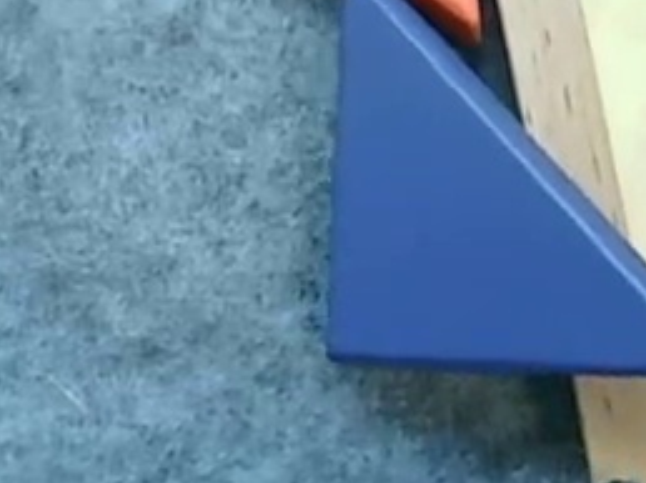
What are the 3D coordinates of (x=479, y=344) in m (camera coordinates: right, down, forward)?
(0.017, 0.011, 0.120)

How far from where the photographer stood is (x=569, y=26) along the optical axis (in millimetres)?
134

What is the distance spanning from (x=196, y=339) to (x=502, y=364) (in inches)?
1.64

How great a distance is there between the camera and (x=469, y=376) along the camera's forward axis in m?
0.14

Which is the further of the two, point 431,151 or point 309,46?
point 309,46

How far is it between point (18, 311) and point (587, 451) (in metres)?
0.07

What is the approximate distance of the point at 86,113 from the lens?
151mm

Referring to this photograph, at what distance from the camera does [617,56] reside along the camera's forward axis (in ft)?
0.45

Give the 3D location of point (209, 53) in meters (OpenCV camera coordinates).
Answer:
(-0.014, -0.024, 0.150)

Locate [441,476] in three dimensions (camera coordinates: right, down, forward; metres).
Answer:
(0.014, 0.028, 0.133)

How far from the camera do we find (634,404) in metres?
0.12

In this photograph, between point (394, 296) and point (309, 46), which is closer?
point (394, 296)

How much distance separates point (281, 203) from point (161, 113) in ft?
0.07

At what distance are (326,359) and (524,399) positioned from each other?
0.081ft

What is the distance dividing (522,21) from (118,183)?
0.05 metres

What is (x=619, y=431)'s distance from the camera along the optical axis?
0.12 metres

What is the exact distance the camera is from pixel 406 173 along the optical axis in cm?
12.8

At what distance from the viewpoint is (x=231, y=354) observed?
141 mm

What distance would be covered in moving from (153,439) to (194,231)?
0.03 m

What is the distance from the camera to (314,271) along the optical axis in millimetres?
141
